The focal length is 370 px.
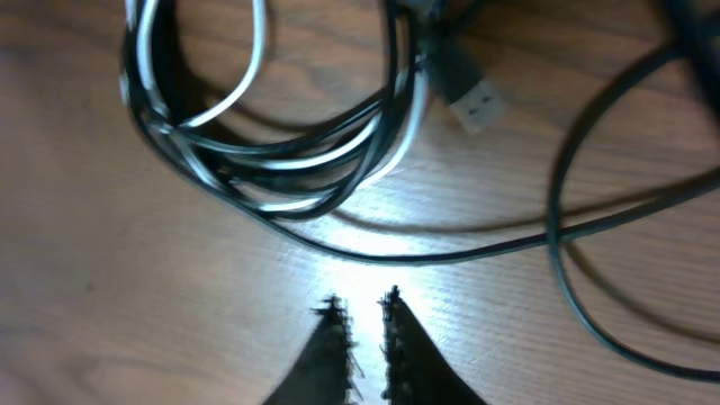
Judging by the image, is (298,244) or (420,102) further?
(298,244)

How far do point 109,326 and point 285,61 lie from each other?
0.208m

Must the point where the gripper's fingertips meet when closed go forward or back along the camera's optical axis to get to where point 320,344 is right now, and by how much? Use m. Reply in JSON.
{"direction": "back", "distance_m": 0.020}

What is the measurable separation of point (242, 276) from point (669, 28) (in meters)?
0.203

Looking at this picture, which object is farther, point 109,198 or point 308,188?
point 109,198

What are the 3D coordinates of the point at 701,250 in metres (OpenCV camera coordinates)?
(0.131, 0.019, 0.138)

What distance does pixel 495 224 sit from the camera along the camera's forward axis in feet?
0.501

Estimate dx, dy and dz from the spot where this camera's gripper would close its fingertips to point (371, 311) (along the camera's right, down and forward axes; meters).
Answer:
(0.008, 0.020, 0.087)

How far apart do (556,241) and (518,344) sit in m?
0.056

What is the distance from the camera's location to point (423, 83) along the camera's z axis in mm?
138

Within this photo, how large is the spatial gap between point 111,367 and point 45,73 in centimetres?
19.1

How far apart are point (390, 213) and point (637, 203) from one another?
0.095 meters

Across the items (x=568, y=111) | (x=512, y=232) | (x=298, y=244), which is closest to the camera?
(x=568, y=111)

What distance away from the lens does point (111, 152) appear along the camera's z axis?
7.28 inches

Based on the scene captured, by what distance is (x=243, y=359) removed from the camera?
215 millimetres

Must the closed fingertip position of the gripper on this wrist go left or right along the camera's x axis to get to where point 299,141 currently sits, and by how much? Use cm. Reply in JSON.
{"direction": "left", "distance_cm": 2.4}

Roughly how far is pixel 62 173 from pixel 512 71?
9.05 inches

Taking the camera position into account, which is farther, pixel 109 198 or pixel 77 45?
pixel 109 198

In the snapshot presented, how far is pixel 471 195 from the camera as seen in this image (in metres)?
0.151

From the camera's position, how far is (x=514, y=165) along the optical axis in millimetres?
143

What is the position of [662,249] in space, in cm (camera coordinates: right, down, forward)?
(11.9, 1.9, 14.1)

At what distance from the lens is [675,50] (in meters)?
0.119

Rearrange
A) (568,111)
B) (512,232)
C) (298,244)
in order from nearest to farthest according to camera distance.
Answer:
(568,111) < (512,232) < (298,244)

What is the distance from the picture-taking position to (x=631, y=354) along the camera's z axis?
15.7 centimetres

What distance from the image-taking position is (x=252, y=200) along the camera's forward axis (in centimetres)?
17.1

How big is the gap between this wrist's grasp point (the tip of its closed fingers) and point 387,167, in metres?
0.077

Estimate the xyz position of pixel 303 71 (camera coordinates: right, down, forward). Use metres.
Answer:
(-0.022, -0.053, 0.149)
